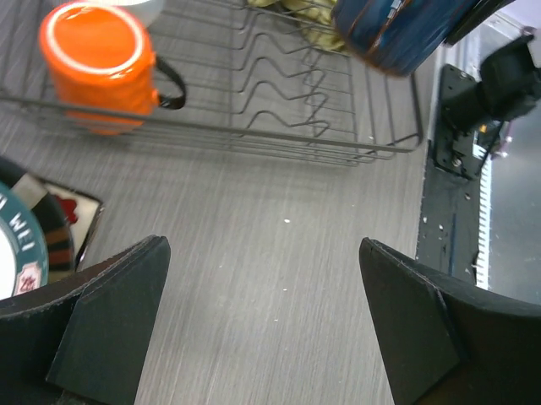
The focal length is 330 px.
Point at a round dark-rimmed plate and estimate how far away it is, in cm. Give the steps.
Position in the image: (25, 186)
Edges: (14, 163), (71, 268)
Apparent span = √((71 - 14)² + (268 - 163)²) = 119 px
True span ≈ 10.7 cm
Distance from the camera = focal length · true span / apparent span = 330 · 10.7 / 119 = 29.7 cm
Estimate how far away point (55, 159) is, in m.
0.333
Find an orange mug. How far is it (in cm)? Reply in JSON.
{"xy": [102, 59], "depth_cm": 26.3}
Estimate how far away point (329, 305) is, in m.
0.389
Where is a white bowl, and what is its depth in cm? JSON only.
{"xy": [147, 14], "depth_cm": 31.8}
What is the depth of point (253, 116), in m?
0.419
